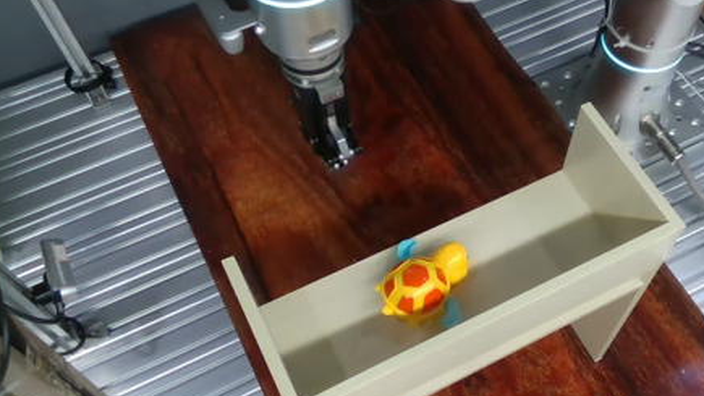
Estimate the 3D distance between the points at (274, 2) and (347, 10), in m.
0.08
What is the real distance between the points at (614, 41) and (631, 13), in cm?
6.4
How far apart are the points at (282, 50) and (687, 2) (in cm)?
53.7
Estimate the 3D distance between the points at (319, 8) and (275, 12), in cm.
4.1
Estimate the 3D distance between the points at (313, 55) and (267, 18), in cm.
5.7
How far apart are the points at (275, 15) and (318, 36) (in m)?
0.04
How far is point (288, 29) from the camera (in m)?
0.71
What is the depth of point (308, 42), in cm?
72.3
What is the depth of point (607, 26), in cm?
107.0
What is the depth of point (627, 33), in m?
1.03
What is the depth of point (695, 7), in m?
0.98
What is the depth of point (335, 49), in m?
0.75
